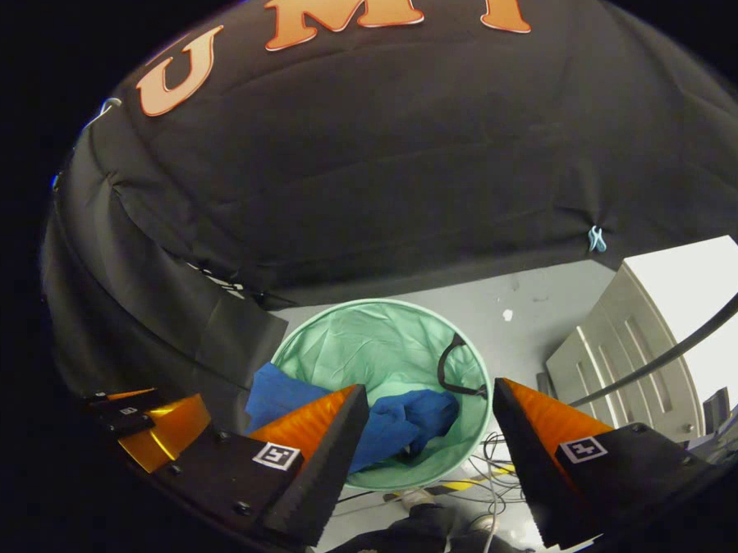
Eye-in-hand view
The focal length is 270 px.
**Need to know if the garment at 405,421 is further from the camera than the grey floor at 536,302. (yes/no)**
No.

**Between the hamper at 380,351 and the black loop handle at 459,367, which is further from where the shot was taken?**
The hamper.

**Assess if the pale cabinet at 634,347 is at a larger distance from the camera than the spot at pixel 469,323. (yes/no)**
No.

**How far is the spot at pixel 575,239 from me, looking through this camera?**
Approximately 97.1 cm.

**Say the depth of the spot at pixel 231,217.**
Approximately 79.4 cm.

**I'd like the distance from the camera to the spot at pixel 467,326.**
Approximately 98.0 cm.

